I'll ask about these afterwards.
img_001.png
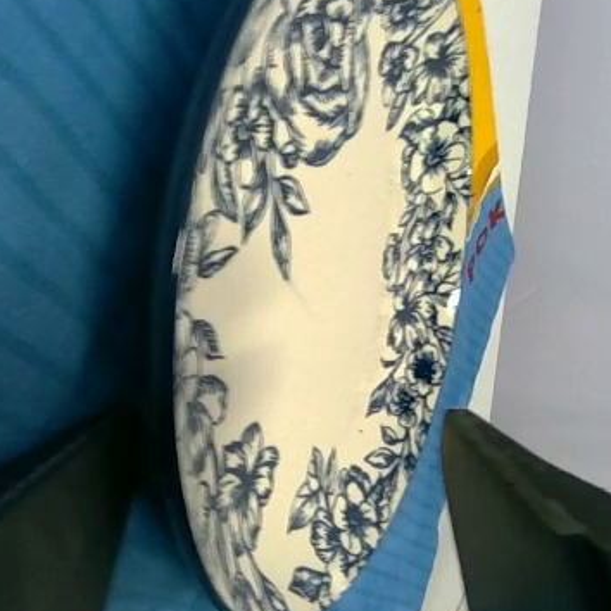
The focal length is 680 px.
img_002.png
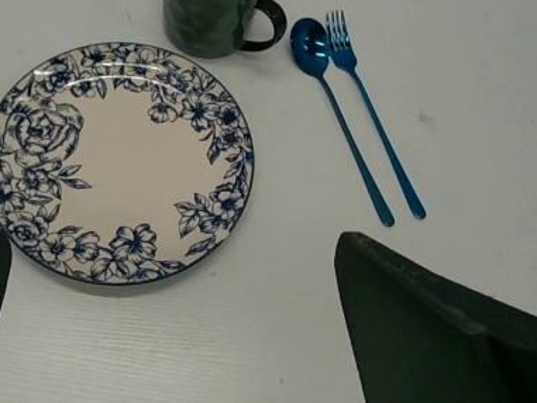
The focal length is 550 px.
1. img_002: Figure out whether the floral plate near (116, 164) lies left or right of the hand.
Left.
